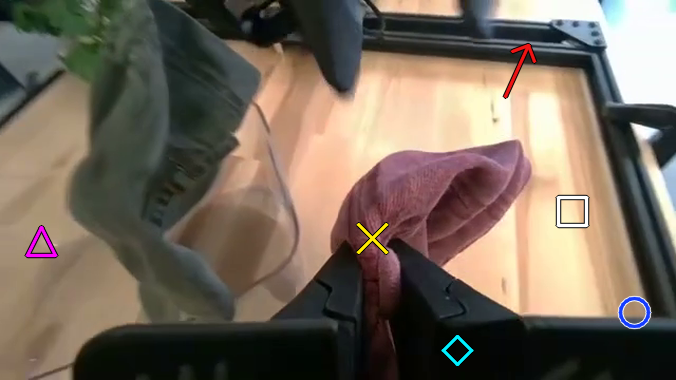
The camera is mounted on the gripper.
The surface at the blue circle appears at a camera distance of 11in.
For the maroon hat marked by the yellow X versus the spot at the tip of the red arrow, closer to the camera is the maroon hat marked by the yellow X.
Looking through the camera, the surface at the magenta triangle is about 13in away.
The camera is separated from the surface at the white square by 13in.
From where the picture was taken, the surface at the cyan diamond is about 2in away.
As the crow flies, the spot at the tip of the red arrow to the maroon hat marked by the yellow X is 19in.
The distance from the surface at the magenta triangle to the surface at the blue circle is 21in.
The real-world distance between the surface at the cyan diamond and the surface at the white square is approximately 13in.
